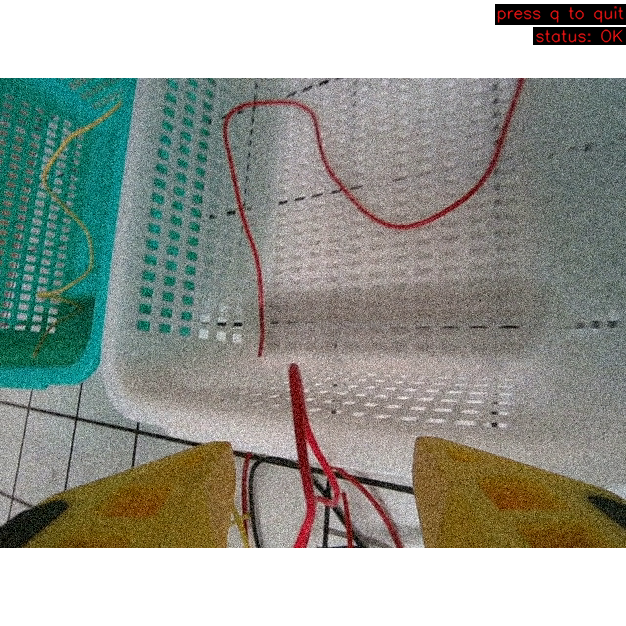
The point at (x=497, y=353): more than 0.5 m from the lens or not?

No.

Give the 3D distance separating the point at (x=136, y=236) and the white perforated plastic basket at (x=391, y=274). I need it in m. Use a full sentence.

Going straight from the point at (x=136, y=236) to the white perforated plastic basket at (x=391, y=274) covers 0.164 m.

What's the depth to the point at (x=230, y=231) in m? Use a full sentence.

As far as I can tell, the point at (x=230, y=231) is 0.294 m from the camera.

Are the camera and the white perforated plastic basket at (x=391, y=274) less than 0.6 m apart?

Yes.

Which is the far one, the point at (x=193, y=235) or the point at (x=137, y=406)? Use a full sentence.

Of the point at (x=193, y=235) and the point at (x=137, y=406), the one farther from the camera is the point at (x=193, y=235).

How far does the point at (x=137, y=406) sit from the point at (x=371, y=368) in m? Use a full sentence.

From the point at (x=371, y=368) to the point at (x=137, y=406) it is 0.141 m.

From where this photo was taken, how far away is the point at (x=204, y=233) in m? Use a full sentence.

Seen from the camera, the point at (x=204, y=233) lies at a depth of 0.277 m.

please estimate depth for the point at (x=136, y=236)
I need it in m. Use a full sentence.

The point at (x=136, y=236) lies at roughly 0.239 m from the camera.

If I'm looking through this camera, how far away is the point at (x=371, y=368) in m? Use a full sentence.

The z-distance from the camera to the point at (x=371, y=368) is 0.253 m.

